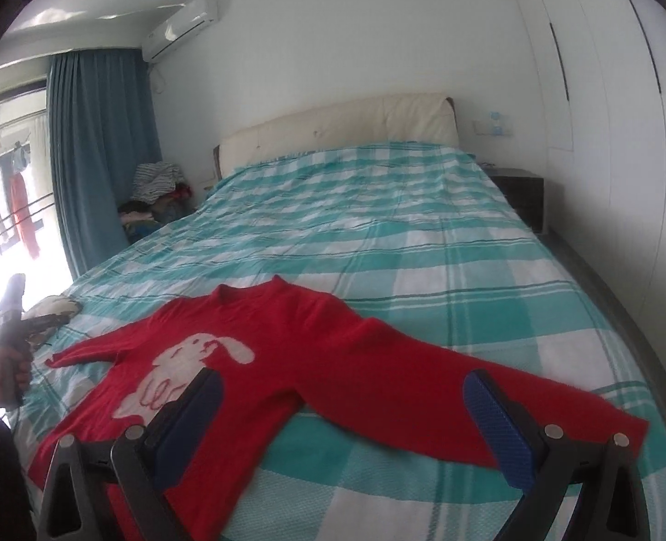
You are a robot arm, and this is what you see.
Give an estimate of the distance between the spot at pixel (x=303, y=459) and the spot at pixel (x=468, y=499).
[1] 0.24 m [2] 0.14 m
Answer: 2
Give an estimate of the distance between the spot at pixel (x=274, y=399) and the spot at pixel (x=550, y=374).
[1] 1.22 m [2] 0.58 m [3] 0.27 m [4] 0.13 m
Answer: 3
Give an estimate of the distance between the spot at pixel (x=343, y=58) and the spot at pixel (x=321, y=173).
[1] 0.87 m [2] 1.83 m
Answer: 1
Is the spot at pixel (x=303, y=459) further back in the scene than the spot at pixel (x=274, y=399)?
[1] No [2] Yes
Answer: 1
Depth estimate for the spot at pixel (x=343, y=58), please.
[1] 1.47 m [2] 3.11 m [3] 0.69 m [4] 0.33 m
Answer: 1
